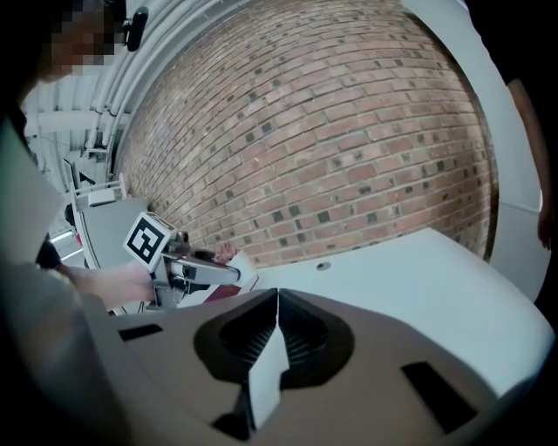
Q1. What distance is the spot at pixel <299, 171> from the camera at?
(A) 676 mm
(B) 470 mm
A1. (B) 470 mm

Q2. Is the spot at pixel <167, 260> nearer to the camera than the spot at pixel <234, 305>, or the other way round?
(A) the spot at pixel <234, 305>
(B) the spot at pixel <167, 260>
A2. (A) the spot at pixel <234, 305>

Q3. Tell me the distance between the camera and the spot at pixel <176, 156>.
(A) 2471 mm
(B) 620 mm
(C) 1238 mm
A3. (B) 620 mm

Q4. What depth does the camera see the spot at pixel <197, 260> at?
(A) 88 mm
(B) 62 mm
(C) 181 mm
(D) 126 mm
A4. (C) 181 mm

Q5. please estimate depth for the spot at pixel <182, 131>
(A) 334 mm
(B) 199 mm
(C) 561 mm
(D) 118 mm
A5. (C) 561 mm

